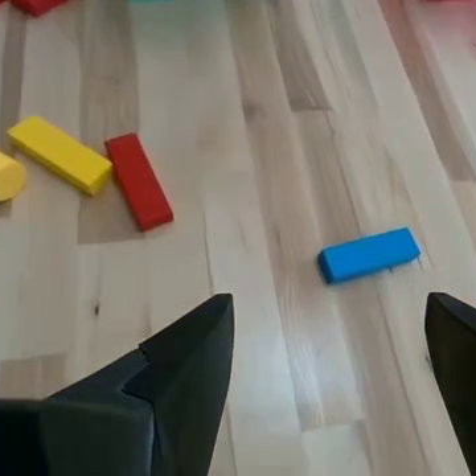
Tell me how far into the scene the single blue block at (368, 254) sits, measured from the camera. No need to be exact.
about 32 cm
Would a 1 cm slot accommodate the single blue block at (368, 254) widthwise? Write 1 for yes and 0 for no.
0
Sanity check: how long is the single blue block at (368, 254) really? No need to be exact.
about 8 cm
